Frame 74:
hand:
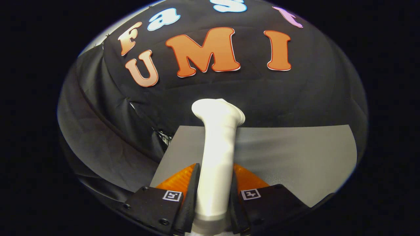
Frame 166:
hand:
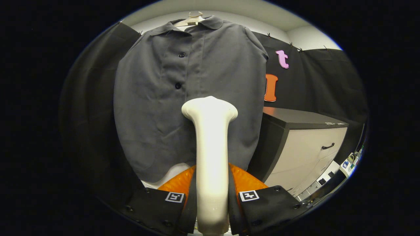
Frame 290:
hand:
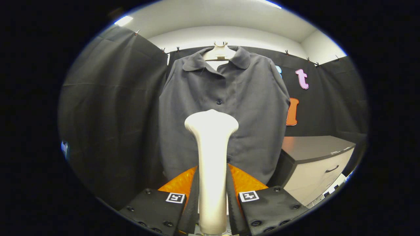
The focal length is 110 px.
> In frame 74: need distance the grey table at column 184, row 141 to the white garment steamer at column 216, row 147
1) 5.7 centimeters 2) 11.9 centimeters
2
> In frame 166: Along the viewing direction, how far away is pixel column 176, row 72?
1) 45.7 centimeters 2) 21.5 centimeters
2
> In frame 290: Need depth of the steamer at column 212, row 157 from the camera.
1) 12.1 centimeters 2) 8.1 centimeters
1
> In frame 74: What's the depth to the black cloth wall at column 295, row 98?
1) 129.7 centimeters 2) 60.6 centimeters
2
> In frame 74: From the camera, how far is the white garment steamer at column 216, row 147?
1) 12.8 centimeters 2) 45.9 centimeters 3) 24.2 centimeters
1
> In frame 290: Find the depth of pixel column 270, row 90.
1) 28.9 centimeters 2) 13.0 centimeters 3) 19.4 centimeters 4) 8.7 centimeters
1
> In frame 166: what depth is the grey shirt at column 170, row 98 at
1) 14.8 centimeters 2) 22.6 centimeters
2
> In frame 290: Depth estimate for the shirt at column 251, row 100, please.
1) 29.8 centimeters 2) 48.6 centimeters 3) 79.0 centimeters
1
